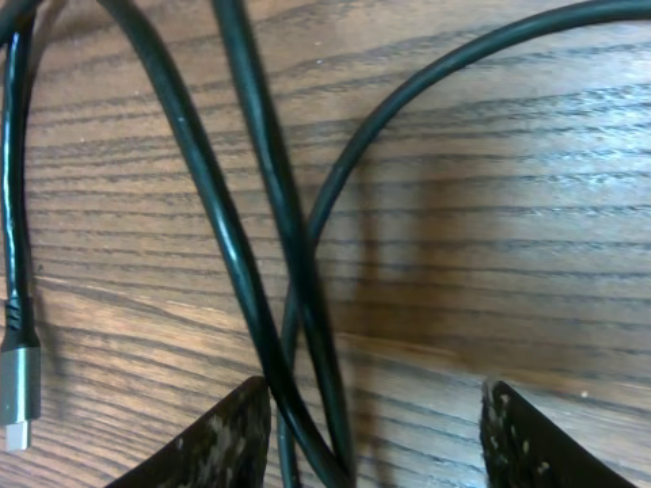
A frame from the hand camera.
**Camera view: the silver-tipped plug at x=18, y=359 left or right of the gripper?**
Left

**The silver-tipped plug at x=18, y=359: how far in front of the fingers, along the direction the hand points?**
28 millimetres

